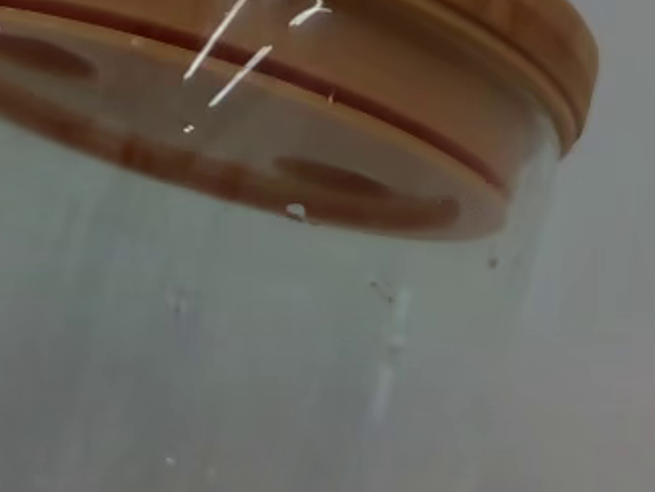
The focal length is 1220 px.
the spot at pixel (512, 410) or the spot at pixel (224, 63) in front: the spot at pixel (224, 63)
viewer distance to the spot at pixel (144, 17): 18.1 centimetres
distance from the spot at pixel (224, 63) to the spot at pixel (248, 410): 16.3 centimetres
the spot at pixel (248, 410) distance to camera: 33.1 centimetres
